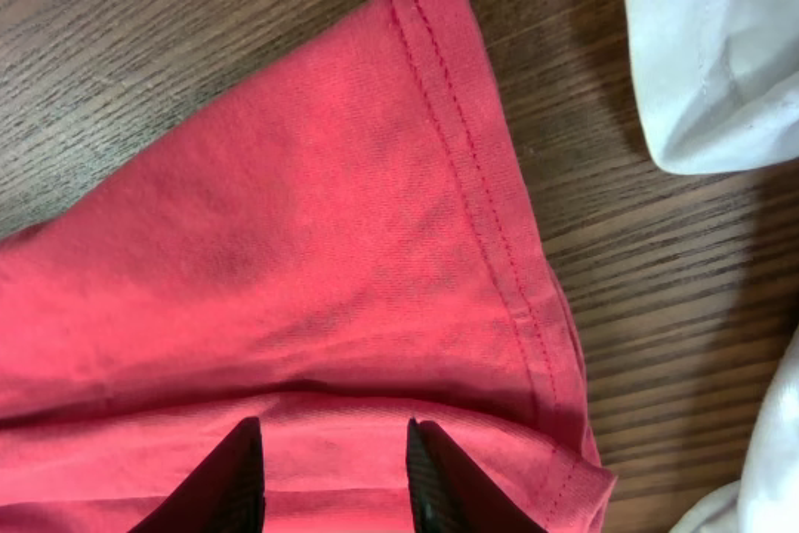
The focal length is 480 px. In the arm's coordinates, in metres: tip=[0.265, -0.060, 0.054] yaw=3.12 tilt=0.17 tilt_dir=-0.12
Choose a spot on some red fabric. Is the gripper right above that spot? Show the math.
Red fabric: at (293, 279)
Where the gripper would land: (379, 301)
Gap right in the image ≈ -0.027 m
Gap up in the image ≈ 0.005 m
Image right, in the arm's axes = (cos(yaw), sin(yaw)) = (cos(3.12), sin(3.12)) = (-1.000, 0.022)
Image up, in the arm's axes = (-sin(yaw), cos(yaw)) = (-0.022, -1.000)
Move = gap right · image right + gap up · image up = -0.027 · (-1.000, 0.022) + 0.005 · (-0.022, -1.000) = (0.027, -0.006) m
Target = tip + move = (0.265, -0.060) + (0.027, -0.006) = (0.292, -0.066) m
Distance to move = √(0.027² + (-0.006)²) = 0.028 m
Lined up (within 0.02 m)? 0.028 ≥ 0.02, so no
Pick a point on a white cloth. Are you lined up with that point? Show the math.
White cloth: at (727, 54)
Where the gripper would land: (379, 301)
Gap right in the image ≈ 0.077 m
Gap up in the image ≈ 0.071 m
Image right, in the arm's axes = (cos(yaw), sin(yaw)) = (cos(3.12), sin(3.12)) = (-1.000, 0.022)
Image up, in the arm's axes = (-sin(yaw), cos(yaw)) = (-0.022, -1.000)
Move = gap right · image right + gap up · image up = 0.077 · (-1.000, 0.022) + 0.071 · (-0.022, -1.000) = (-0.079, -0.069) m
Target = tip + move = (0.265, -0.060) + (-0.079, -0.069) = (0.186, -0.129) m
Distance to move = √((-0.079)² + (-0.069)²) = 0.105 m
Lined up (within 0.02 m)? 0.105 ≥ 0.02, so no
